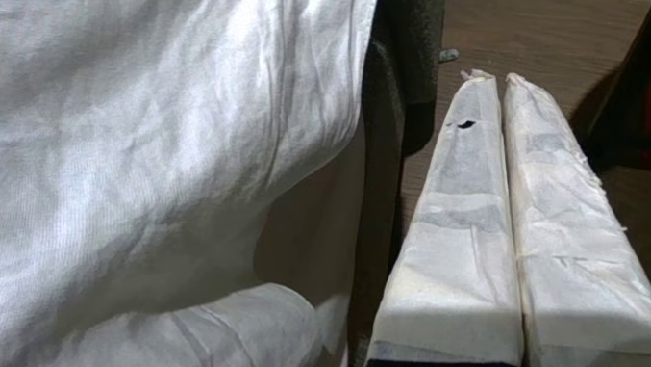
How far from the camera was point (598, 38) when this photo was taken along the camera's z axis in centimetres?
80.0

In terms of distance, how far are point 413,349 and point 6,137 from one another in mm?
107

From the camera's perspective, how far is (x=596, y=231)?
0.290ft

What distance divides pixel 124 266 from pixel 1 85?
48 mm

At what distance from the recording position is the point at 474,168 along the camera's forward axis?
0.104 metres

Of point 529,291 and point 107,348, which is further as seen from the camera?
point 107,348

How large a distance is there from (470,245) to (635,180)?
0.715 meters

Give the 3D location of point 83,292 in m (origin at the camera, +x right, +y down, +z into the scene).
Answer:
(-0.052, 0.023, 0.152)

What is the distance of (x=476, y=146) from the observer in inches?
4.28

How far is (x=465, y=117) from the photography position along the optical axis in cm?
11.6

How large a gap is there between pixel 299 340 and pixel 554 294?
0.165 m

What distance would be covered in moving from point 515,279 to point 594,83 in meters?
0.789

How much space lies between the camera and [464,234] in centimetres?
9.1

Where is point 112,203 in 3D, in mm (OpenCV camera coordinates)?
(-48, 4, 157)

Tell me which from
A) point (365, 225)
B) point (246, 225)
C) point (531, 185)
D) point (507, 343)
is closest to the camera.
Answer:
point (507, 343)

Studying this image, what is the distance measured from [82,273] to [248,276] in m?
0.090

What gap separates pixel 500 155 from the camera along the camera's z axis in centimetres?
10.8

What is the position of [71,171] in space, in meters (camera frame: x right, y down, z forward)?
(-0.055, -0.003, 0.154)

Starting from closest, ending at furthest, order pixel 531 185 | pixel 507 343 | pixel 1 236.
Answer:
pixel 507 343, pixel 531 185, pixel 1 236

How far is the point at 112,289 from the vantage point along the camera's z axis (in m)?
0.162

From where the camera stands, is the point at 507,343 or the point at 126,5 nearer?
the point at 507,343

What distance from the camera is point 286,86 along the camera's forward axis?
0.200m

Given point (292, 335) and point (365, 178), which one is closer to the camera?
point (292, 335)
